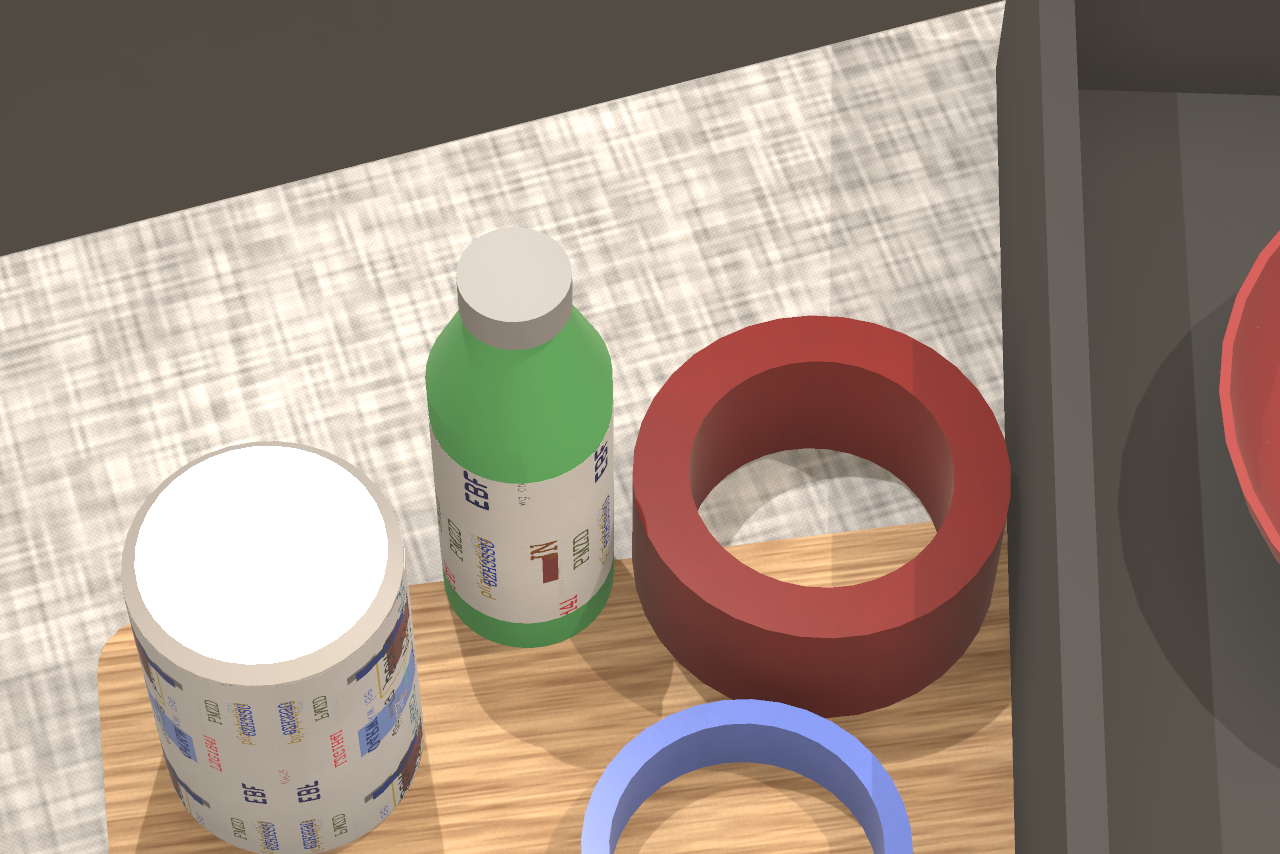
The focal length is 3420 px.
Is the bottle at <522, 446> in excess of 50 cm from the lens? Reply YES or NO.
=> YES
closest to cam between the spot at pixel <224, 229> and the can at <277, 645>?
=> In this photo, of the spot at pixel <224, 229> and the can at <277, 645>, the one closer to the camera is the can at <277, 645>.
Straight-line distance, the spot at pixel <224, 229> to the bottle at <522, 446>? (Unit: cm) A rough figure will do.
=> From the spot at pixel <224, 229> to the bottle at <522, 446> it is 21 cm.
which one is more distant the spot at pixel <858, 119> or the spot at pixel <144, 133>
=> Comparing the spot at pixel <858, 119> with the spot at pixel <144, 133>, the object at greater depth is the spot at pixel <144, 133>.
